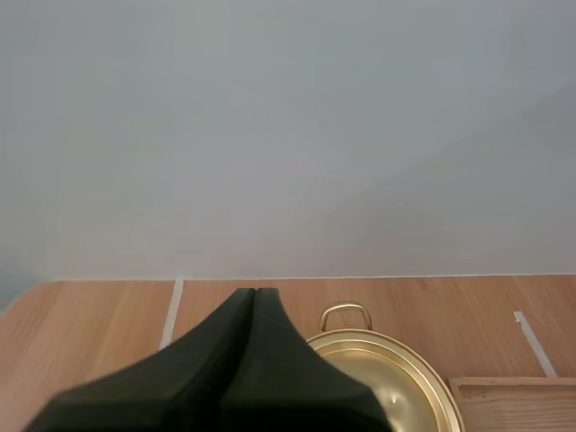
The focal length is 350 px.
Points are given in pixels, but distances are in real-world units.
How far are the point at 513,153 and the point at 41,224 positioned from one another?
0.530 m

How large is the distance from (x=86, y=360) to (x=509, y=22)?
540 millimetres

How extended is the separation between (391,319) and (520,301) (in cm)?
18.3

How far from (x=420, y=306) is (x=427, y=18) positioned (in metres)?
0.342

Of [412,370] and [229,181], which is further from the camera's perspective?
[229,181]

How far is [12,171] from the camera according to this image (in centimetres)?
35.5

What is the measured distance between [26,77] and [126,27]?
0.336ft

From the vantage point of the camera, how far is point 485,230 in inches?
17.04

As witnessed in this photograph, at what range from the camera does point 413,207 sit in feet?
1.322

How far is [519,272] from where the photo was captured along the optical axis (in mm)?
494

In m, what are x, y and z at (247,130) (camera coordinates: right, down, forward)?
(-0.044, -0.080, 0.328)

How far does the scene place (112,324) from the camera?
1.452 ft

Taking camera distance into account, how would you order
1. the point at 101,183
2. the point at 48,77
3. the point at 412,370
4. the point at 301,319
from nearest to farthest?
the point at 48,77 < the point at 412,370 < the point at 101,183 < the point at 301,319

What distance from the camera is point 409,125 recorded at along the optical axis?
329 millimetres

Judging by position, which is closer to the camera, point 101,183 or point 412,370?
point 412,370

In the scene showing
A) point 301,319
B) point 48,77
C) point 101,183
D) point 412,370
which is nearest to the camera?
point 48,77

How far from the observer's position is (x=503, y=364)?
40.4cm

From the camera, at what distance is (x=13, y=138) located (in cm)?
32.7

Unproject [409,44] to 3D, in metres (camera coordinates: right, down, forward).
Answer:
(0.092, -0.136, 0.277)

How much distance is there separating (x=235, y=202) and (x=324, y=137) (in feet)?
0.412

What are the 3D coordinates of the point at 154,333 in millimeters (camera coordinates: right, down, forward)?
(-175, 148, 434)

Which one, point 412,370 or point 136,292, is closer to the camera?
point 412,370

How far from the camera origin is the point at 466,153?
0.352m
